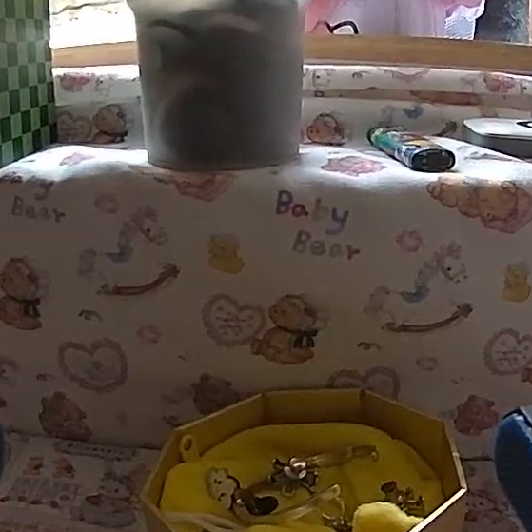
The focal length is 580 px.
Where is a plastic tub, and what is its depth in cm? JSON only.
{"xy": [215, 9], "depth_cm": 23.8}
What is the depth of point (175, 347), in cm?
26.8
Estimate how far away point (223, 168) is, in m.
0.259
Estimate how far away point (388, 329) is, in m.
0.252
